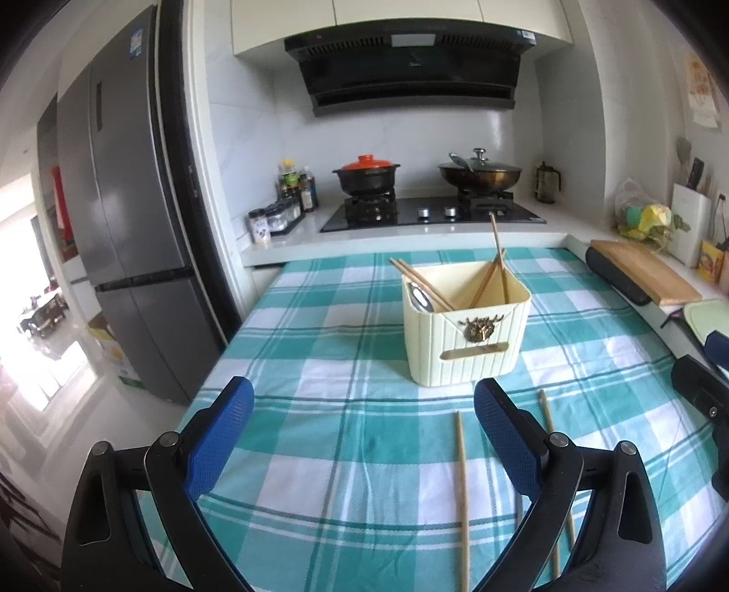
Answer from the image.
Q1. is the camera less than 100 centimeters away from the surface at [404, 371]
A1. Yep.

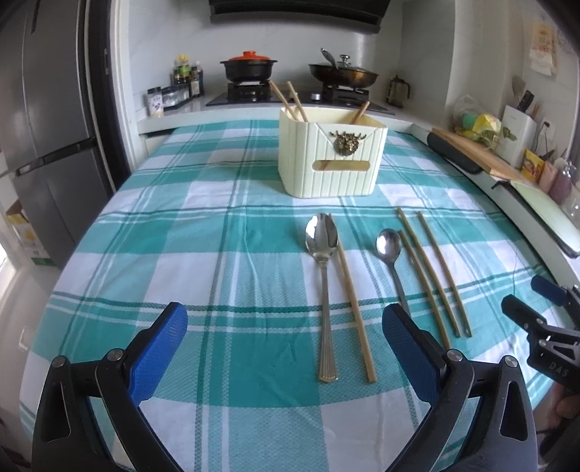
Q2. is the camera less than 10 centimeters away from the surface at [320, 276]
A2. Nope.

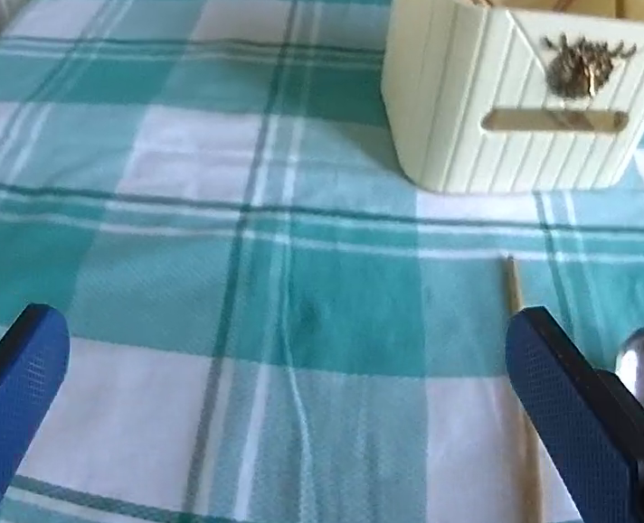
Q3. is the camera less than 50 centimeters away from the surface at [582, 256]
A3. Yep.

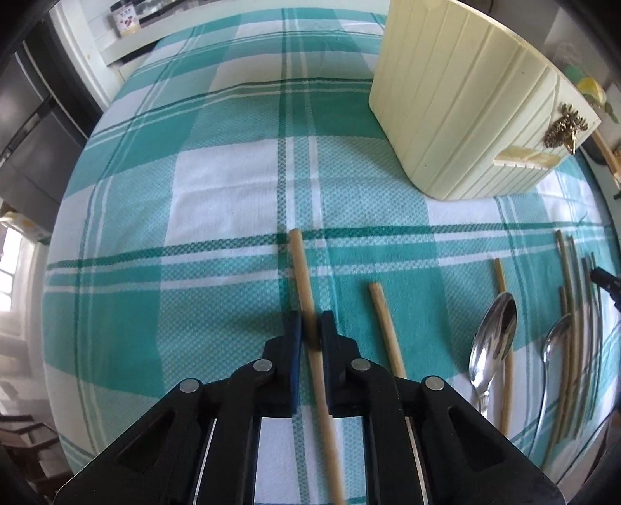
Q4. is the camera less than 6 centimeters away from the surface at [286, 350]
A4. Nope.

